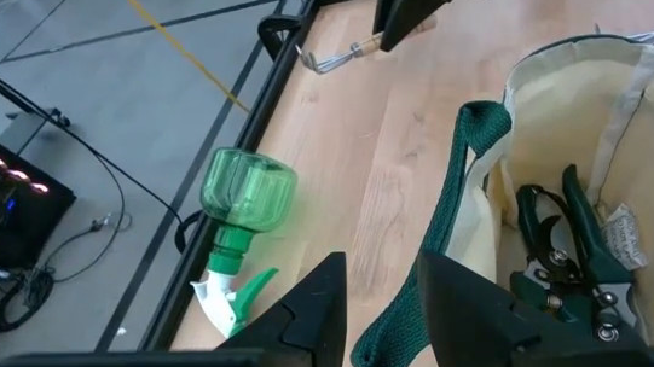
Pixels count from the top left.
Question: Which way should a wrist camera swing, right or left, to re-center its view from the green spray bottle @ (x=249, y=184) to the wooden handle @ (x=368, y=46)?
Answer: right

Question: Does the green spray bottle @ (x=249, y=184) sit sideways between the wooden handle and the image's left edge?
Answer: yes

Question: In standard image coordinates, where y grows downward, which of the green spray bottle @ (x=249, y=184) or the wooden handle has the larger y value?
Answer: the green spray bottle

